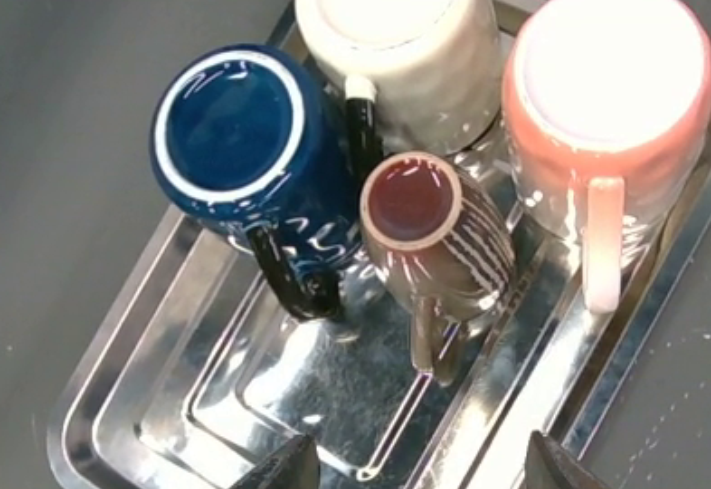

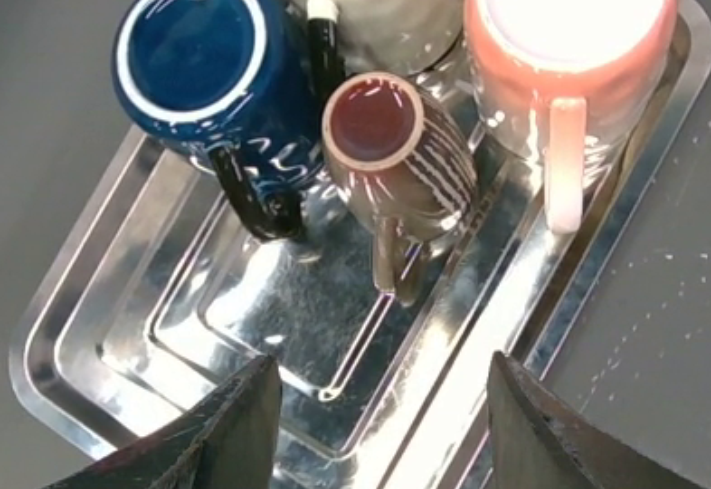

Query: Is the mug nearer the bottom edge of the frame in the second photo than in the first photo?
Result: No.
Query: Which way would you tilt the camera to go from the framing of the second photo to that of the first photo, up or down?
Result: Up.
